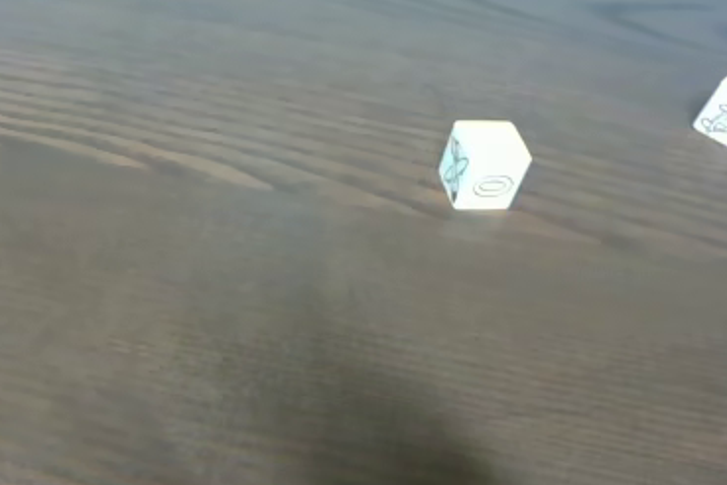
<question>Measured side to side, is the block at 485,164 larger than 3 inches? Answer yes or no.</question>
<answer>No</answer>
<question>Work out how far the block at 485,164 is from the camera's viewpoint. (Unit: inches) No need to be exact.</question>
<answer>12 inches</answer>
